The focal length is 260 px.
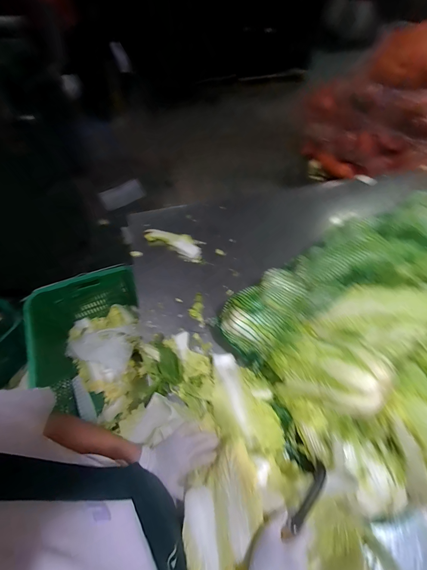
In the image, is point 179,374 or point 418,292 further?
point 179,374

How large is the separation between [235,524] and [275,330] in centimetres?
33.9

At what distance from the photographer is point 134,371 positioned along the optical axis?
1.034 metres

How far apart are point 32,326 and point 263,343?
0.883 m

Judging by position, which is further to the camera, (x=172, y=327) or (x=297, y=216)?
(x=297, y=216)

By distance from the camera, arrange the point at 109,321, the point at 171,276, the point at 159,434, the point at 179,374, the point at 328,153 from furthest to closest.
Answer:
the point at 328,153 > the point at 109,321 > the point at 171,276 > the point at 179,374 > the point at 159,434

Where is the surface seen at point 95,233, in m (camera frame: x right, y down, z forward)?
(-0.729, -0.319, 1.627)

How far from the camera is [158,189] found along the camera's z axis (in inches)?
90.88

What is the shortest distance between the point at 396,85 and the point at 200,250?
4.790ft

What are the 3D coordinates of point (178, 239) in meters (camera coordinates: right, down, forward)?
(-0.113, -0.149, 0.855)

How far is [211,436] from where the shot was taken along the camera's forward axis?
0.528 metres

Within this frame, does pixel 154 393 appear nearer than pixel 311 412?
No

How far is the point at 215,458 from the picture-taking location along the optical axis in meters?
0.491

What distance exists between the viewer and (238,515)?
0.433 metres

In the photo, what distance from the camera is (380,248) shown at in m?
0.549

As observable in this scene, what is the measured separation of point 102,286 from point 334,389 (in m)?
0.905

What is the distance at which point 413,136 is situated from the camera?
58.12 inches

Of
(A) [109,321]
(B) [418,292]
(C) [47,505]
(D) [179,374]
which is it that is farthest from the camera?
(A) [109,321]

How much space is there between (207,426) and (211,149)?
2275 mm

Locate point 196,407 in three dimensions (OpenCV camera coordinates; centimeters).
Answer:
(-3.7, 27.1, 58.0)

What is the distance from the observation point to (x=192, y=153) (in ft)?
7.127

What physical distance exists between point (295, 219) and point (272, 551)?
3.476ft

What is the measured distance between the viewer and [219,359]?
627 millimetres
